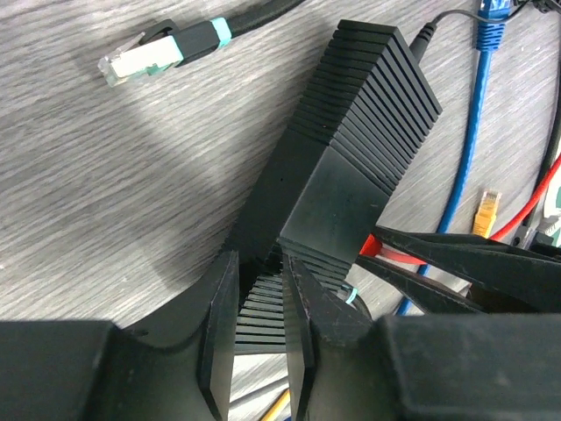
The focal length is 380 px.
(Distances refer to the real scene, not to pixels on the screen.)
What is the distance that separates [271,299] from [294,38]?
4.28 inches

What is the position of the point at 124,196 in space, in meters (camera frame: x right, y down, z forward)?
(-0.059, -0.005, 0.141)

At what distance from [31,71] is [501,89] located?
278mm

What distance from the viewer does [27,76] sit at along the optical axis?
0.109 meters

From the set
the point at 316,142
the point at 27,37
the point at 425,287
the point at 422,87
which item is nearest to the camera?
the point at 27,37

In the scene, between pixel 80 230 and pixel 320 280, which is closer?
pixel 80 230

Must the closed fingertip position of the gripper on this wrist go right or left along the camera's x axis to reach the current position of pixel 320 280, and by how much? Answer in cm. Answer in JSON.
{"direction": "right", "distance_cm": 2.7}

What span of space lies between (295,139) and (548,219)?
0.384 m

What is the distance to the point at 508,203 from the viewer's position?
347 mm

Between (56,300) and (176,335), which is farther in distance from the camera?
(56,300)

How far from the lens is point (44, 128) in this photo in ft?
0.384

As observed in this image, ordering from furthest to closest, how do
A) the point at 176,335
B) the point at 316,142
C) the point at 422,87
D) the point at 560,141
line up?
the point at 560,141 → the point at 422,87 → the point at 316,142 → the point at 176,335

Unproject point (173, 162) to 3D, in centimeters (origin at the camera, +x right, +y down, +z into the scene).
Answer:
(-4.2, -1.9, 14.7)

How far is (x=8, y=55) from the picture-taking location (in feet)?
0.344

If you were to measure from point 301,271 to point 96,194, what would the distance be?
7.9 centimetres

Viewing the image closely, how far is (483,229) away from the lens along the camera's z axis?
0.314 meters

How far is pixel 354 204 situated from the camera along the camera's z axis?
6.77 inches

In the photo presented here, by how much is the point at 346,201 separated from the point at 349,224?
13 mm

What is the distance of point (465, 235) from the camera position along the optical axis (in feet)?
0.775

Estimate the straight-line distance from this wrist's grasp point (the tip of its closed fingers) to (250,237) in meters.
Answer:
0.010

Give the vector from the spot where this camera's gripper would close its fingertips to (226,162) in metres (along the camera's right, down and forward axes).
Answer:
(-0.014, -0.039, 0.012)

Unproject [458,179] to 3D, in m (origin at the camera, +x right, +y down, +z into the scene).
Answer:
(0.126, -0.022, 0.274)

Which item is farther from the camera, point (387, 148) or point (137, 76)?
point (387, 148)

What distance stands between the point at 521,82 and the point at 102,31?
28.2 centimetres

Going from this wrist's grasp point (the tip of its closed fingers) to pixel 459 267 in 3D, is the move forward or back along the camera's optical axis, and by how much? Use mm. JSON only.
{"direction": "forward", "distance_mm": 40}

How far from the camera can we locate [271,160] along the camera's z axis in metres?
0.159

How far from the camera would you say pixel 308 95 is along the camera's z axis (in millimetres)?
157
